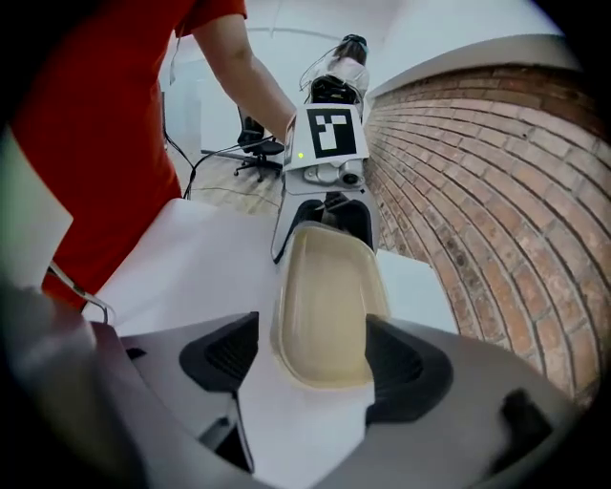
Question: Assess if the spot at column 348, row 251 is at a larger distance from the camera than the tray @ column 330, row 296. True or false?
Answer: true

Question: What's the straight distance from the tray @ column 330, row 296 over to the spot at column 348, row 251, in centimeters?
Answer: 6.8 cm

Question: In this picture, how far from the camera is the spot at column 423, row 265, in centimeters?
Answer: 29.0 cm

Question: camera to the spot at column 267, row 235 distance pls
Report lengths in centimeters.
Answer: 22.4 cm

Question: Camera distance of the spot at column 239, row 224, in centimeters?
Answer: 22.2 cm

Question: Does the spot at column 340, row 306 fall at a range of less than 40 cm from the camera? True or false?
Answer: true

